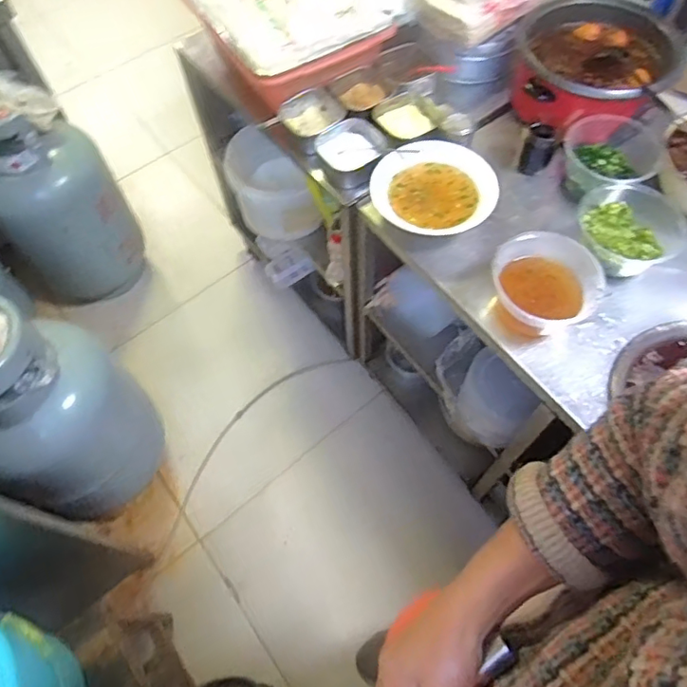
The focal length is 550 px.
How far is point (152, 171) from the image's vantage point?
6.341 feet

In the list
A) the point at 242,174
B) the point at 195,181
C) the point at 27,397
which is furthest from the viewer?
the point at 195,181

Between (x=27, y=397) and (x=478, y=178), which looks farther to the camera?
(x=27, y=397)

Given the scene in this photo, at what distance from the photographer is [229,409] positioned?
156.6 cm

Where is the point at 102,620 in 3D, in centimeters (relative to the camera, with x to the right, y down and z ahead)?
(-38.4, 42.9, 91.2)

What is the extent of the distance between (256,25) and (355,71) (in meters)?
0.19

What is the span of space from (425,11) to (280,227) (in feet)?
1.64

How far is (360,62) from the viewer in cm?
94.5

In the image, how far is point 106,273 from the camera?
160.3cm

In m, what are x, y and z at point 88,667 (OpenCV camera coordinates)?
(-0.388, 0.482, 0.880)

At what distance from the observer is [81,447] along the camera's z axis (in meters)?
1.07

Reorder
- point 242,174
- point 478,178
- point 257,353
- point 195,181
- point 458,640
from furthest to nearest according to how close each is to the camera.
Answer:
point 195,181, point 257,353, point 242,174, point 478,178, point 458,640

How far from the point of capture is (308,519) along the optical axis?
1.38 m

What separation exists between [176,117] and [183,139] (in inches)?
3.19

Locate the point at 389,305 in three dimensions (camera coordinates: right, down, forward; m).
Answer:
(0.091, -0.085, 1.117)

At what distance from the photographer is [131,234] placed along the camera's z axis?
62.69 inches

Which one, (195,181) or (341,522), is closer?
(341,522)

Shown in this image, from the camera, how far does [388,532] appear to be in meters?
1.40

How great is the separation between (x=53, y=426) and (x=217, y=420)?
550mm

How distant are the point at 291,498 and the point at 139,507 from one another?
0.38m

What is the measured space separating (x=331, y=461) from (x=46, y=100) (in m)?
1.12

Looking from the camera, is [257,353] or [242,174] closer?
[242,174]

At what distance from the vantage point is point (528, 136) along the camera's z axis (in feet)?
2.87
